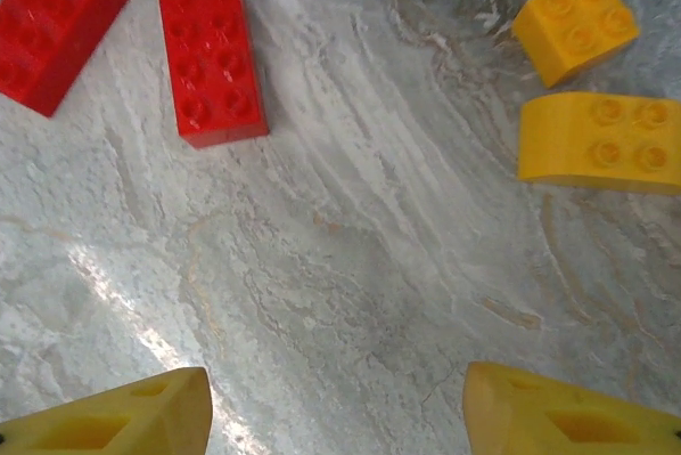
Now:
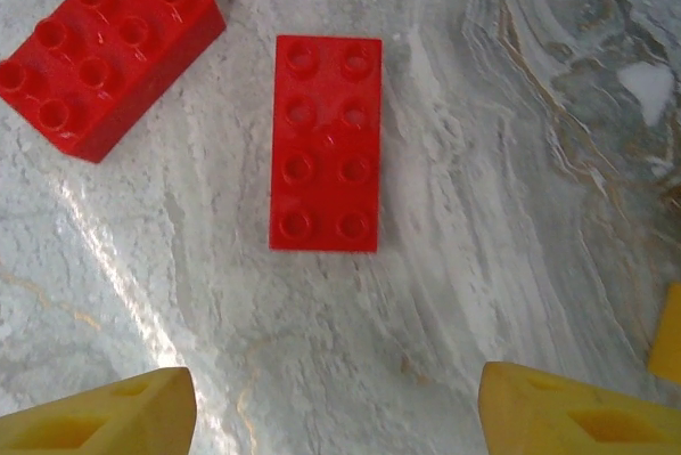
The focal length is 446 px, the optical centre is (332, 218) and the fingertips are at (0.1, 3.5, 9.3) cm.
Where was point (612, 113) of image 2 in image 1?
out of view
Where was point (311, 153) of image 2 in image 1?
[195, 57]
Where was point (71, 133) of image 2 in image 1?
[20, 84]
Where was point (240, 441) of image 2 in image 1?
[196, 307]
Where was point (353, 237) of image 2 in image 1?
[234, 108]
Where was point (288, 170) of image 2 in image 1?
[180, 73]
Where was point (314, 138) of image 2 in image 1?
[196, 46]
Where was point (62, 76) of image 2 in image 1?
[7, 46]
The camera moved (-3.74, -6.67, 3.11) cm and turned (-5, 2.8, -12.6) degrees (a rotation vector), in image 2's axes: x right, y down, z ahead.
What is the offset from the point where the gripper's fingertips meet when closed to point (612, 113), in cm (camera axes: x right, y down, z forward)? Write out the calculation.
Same point in image 1: out of view, so can't triangulate
Depth: about 15.2 cm
Right of the camera = (x - centre x) * depth / focal length = (612 - 332) * 15.2 / 446 = 9.5 cm
Down from the camera = (y - centre y) * depth / focal length = (113 - 218) * 15.2 / 446 = -3.6 cm
Offset = (right, down, depth) - fingertips = (9.5, -3.6, 15.2) - (0.1, 3.5, 9.3) = (9.4, -7.1, 5.9) cm
Between the fingers? no
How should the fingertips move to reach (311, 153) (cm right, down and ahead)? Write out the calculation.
Same point in image 1: (195, 57)
Lens distortion: small
Without the rotation = (195, 57) rotated by (5, -2.8, 12.6) degrees = (210, -21)
Disparity in y = -21 - 153 = -174 px
Pixels from centre = -21 - 218 = -239 px
Depth = (focal length * move down - pixels from centre * move ahead) / disparity = (446 * (-6.67) - (-239) * 3.11) / (-174) = (-2974.82 - (-743.29)) / (-174) = -2231.53 / (-174) = 12.8 cm
Right of the camera = (x - centre x) * depth / focal length = (311 - 332) * 12.8 / 446 = -0.6 cm
Down from the camera = (y - centre y) * depth / focal length = (153 - 218) * 12.8 / 446 = -1.9 cm
Offset = (right, down, depth) - fingertips = (-0.6, -1.9, 12.8) - (0.1, 3.5, 9.3) = (-0.7, -5.4, 3.5) cm
Between the fingers? no
